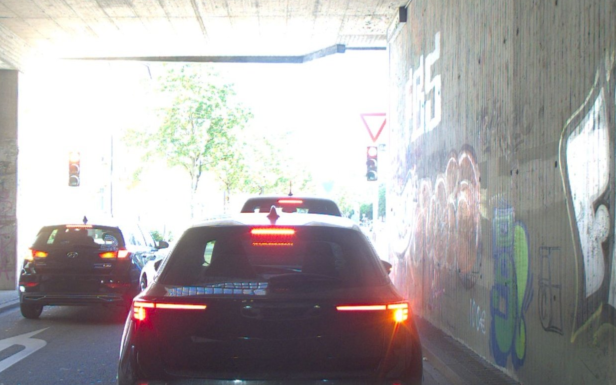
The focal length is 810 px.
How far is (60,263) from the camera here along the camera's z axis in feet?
37.5

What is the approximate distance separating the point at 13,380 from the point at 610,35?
230 inches

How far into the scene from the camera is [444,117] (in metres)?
10.7

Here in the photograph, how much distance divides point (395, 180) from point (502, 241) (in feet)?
23.4

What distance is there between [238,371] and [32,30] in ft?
40.2

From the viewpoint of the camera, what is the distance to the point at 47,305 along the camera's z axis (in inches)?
473

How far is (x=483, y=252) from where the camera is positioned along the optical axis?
28.3 ft

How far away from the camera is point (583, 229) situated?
229 inches

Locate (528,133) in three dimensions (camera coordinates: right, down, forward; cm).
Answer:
(196, -50, 718)

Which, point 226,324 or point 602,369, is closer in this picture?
point 226,324

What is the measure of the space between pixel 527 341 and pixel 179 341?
3827 millimetres

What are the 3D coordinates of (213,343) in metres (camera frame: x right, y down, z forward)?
(-0.49, 0.75, 4.21)

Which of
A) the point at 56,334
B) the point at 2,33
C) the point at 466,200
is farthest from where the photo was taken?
the point at 2,33

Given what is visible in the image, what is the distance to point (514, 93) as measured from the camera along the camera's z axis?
7.60 m

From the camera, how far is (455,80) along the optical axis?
10071 millimetres

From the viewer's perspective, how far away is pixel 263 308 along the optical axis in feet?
14.2

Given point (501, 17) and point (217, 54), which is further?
point (217, 54)

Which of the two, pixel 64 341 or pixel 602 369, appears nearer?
pixel 602 369

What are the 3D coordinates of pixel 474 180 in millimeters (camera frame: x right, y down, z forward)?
(1877, -130, 9093)

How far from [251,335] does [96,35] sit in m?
12.2

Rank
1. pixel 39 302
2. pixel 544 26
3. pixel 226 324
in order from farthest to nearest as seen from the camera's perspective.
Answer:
pixel 39 302 → pixel 544 26 → pixel 226 324

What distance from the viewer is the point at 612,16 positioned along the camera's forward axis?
5403 millimetres

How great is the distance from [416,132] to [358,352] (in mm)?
8771
